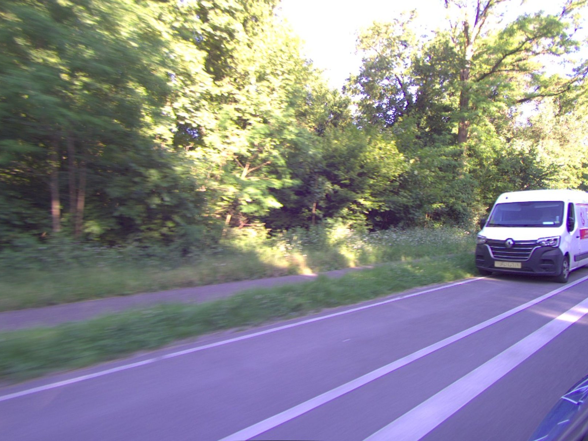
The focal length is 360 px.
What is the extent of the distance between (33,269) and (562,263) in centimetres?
1197

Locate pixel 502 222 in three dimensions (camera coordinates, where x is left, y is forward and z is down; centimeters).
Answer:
(-572, 1026, 6)

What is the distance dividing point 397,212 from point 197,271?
34.9 ft

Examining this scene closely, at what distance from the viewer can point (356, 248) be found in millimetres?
13887

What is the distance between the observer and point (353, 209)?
645 inches

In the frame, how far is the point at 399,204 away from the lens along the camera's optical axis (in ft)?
56.5

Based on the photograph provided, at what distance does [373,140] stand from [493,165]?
13583mm

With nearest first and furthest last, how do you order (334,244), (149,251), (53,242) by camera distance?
(53,242), (149,251), (334,244)

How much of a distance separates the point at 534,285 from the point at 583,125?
4029 centimetres

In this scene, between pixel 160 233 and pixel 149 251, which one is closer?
pixel 149 251

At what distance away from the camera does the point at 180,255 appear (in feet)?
35.8

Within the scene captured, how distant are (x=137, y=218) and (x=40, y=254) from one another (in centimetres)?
228

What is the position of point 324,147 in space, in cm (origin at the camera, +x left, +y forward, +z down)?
(-130, 1584, -304)

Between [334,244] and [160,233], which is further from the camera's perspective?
[334,244]

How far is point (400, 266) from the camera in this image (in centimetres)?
954

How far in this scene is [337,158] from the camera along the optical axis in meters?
15.2

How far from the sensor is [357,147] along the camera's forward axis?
15715mm

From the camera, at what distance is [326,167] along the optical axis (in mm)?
15405

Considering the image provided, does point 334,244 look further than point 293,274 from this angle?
Yes

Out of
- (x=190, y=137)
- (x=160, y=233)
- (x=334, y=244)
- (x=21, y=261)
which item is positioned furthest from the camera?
(x=190, y=137)

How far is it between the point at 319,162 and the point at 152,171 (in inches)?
271

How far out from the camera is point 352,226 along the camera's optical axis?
16.3 metres

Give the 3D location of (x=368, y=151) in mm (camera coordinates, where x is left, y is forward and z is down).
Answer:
(-3061, 15118, -2737)
